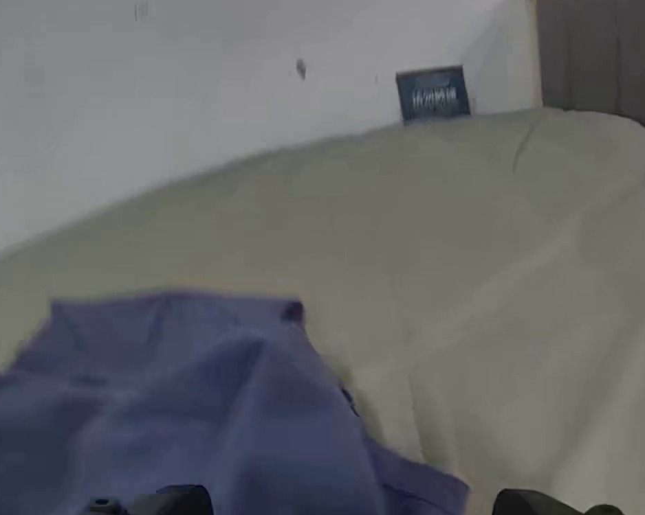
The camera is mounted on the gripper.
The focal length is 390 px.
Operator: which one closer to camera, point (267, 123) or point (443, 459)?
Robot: Point (443, 459).
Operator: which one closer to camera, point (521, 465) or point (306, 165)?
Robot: Point (521, 465).
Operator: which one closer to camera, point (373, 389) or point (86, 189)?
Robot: Point (373, 389).
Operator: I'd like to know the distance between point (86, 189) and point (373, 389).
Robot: 1.081 m.
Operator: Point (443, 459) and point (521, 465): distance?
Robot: 0.043 m.
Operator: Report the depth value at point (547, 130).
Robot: 0.590 m.
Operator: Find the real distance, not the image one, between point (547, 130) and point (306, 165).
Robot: 0.443 m.
